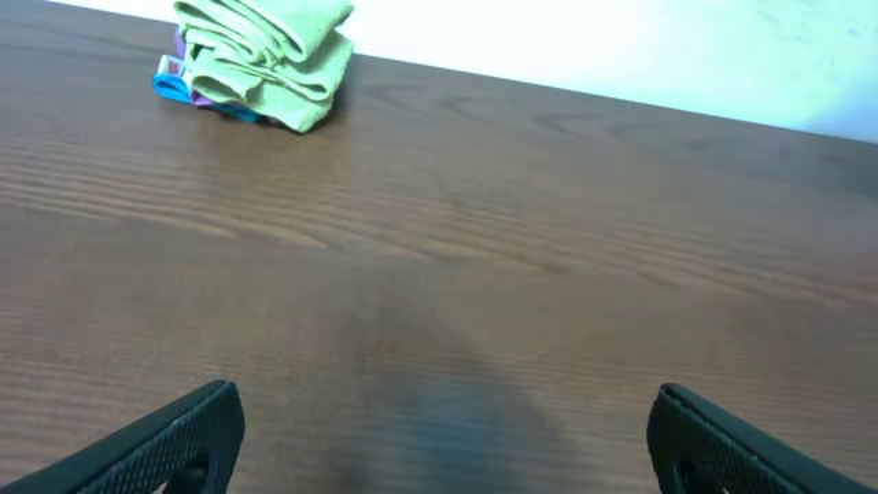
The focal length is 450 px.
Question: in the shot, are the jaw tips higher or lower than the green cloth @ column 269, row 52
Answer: lower

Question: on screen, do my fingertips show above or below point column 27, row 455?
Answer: above

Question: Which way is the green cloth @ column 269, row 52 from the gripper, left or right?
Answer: left

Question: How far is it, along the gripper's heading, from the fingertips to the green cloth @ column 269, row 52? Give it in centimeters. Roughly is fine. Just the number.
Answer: 32

